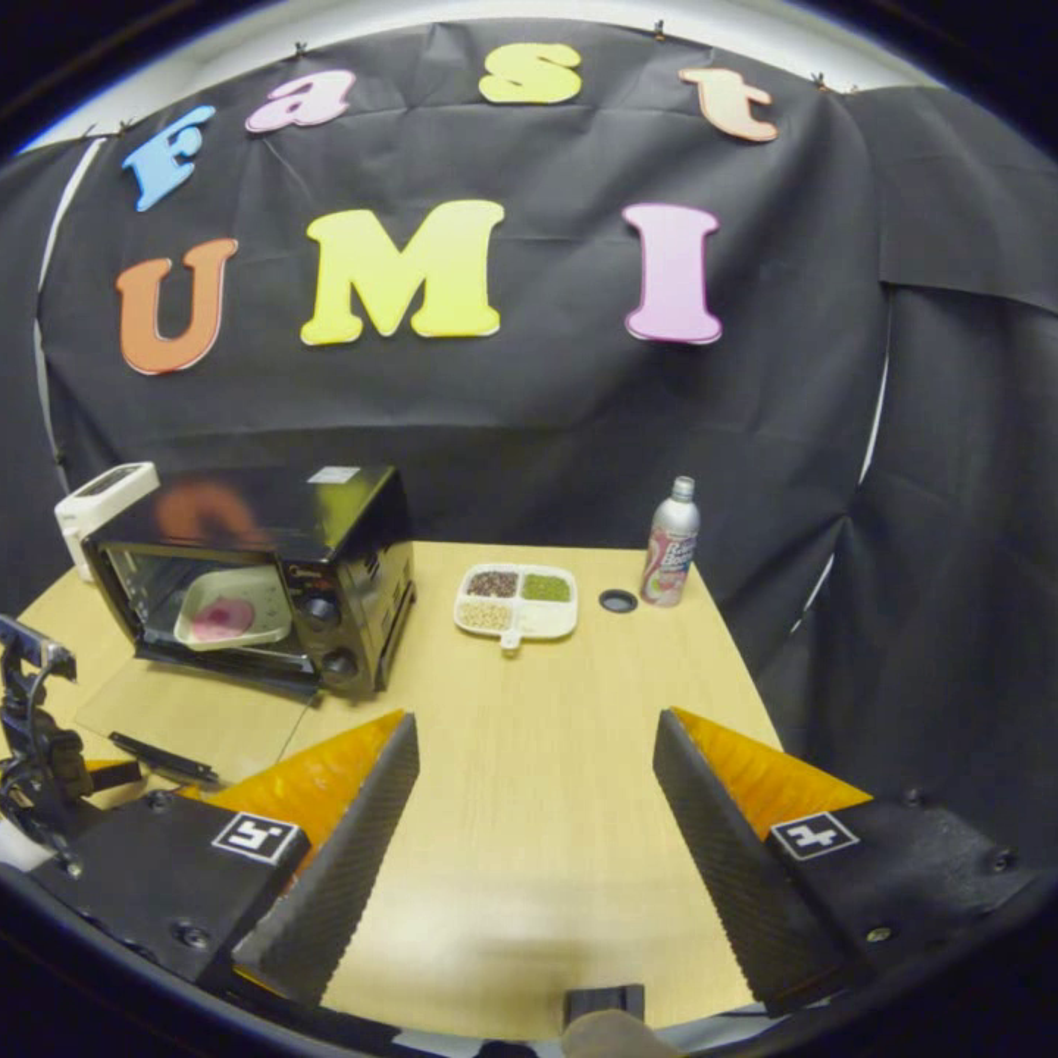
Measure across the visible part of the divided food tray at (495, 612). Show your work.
Actual size ~ 15.9 cm
Opposite edges: (454, 606), (576, 606)
Apparent size = 576 - 454 = 122 px
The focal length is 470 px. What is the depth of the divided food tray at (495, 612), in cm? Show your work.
Distance = focal length * actual size / apparent size = 470 * 15.9 / 122 = 61.3 cm
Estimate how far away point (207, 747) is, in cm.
36.4
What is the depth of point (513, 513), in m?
0.847
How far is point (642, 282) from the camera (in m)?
0.658
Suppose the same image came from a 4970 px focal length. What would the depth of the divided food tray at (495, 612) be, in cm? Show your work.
Distance = focal length * actual size / apparent size = 4970 * 15.9 / 122 = 647.7 cm
